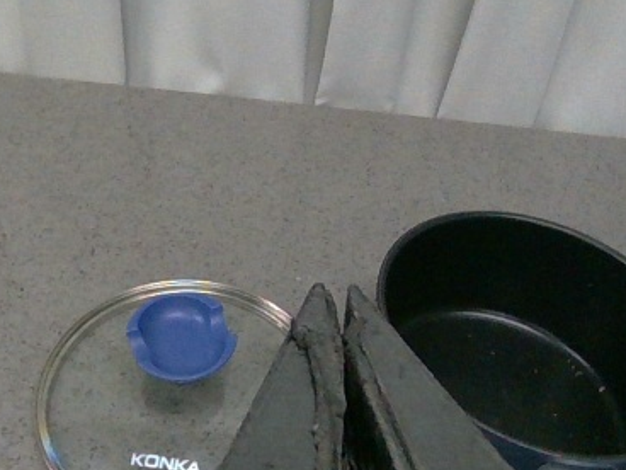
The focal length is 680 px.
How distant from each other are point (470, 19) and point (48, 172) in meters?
0.400

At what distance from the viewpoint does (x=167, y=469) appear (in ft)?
1.188

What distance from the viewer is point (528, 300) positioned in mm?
459

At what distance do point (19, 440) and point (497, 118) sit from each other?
1.747 feet

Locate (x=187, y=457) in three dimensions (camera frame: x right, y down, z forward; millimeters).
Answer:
(-68, 119, 370)

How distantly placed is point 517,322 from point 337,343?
1.337 ft

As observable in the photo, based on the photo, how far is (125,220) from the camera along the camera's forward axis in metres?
0.521

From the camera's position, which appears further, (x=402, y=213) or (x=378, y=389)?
(x=402, y=213)

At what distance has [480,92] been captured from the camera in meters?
0.677

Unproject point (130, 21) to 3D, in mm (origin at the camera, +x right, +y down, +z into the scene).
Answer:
(-181, -211, 646)

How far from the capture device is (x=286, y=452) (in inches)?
2.71

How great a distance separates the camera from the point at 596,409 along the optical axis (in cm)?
42.5

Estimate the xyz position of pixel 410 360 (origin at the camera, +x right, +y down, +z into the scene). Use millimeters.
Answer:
(12, 15, 84)

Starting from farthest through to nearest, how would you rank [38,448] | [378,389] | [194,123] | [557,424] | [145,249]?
[194,123], [145,249], [557,424], [38,448], [378,389]

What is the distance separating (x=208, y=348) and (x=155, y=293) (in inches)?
3.88

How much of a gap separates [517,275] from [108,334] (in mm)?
265

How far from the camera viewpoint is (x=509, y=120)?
699 mm

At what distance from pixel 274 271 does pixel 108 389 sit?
151 mm

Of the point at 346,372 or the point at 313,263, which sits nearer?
the point at 346,372

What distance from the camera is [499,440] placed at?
0.307 m

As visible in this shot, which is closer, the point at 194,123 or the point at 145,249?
the point at 145,249

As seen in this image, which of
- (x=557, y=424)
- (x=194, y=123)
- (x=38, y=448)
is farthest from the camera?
(x=194, y=123)

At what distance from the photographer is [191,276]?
1.581 feet
